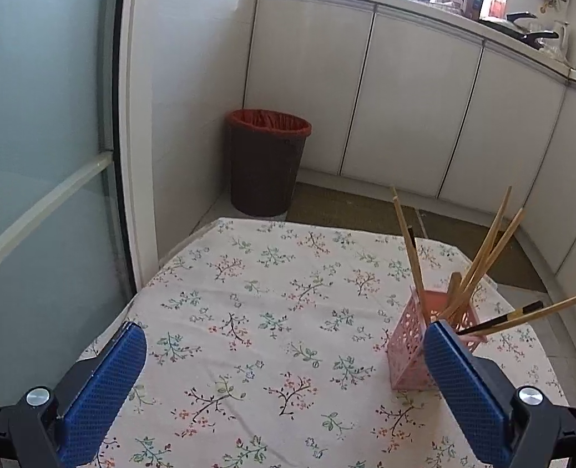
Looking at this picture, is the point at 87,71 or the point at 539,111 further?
the point at 539,111

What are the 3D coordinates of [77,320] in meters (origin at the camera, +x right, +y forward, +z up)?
(-0.228, 0.312, -0.095)

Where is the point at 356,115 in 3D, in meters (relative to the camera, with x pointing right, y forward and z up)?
(0.243, 1.143, 0.420)

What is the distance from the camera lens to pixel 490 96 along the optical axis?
100.0 cm

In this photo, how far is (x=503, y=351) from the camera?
0.41 meters

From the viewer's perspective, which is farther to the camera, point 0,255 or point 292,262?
point 292,262

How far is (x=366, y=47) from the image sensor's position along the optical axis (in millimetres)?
1005

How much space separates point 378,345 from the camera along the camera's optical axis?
406mm

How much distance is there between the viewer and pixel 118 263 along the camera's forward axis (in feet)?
1.31

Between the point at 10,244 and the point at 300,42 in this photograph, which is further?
the point at 300,42

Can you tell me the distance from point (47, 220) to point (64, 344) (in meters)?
0.14

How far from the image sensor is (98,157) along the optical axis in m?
0.31

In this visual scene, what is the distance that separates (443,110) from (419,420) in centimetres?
107.0

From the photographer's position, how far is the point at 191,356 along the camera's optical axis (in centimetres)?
35.1

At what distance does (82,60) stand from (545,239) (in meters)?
1.39

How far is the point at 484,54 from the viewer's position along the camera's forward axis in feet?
3.04

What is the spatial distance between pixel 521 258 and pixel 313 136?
3.162ft
